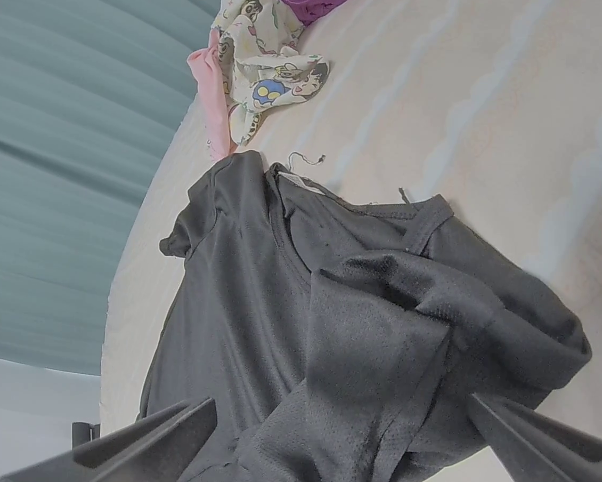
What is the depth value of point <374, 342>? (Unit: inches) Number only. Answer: 4.1
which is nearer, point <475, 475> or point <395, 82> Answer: point <475, 475>
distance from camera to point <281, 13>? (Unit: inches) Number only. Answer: 14.1
